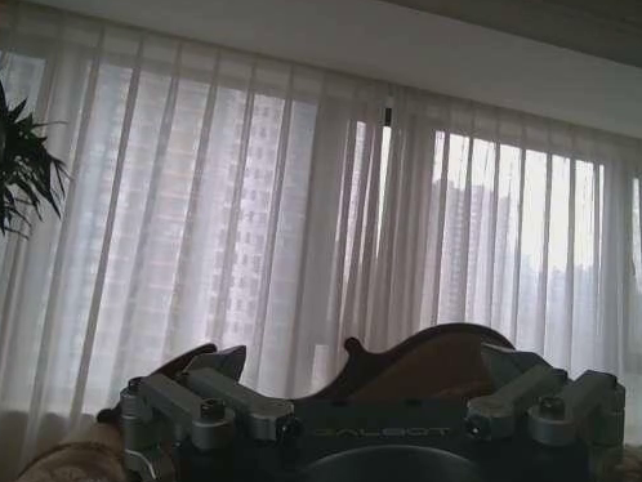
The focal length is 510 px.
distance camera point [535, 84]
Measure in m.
approximately 2.41 meters
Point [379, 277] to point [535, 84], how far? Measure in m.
approximately 1.24 meters
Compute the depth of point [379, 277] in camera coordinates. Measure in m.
approximately 2.71 meters
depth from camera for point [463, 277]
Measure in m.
approximately 2.83 meters
